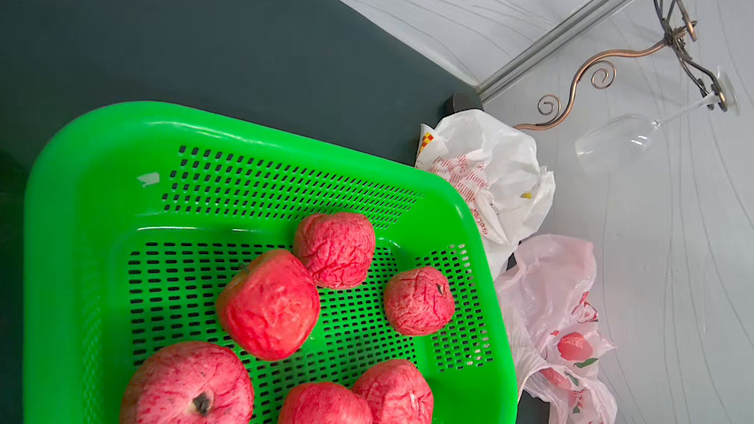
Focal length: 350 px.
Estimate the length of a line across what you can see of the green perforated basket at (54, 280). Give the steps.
Physical size ≈ 36.8 cm
Opposite edges: (23, 342), (507, 342)
Size in the image = 507 - 23 = 484 px
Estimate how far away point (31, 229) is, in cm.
14.9
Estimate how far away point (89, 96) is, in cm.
26.0
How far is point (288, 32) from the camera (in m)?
0.423
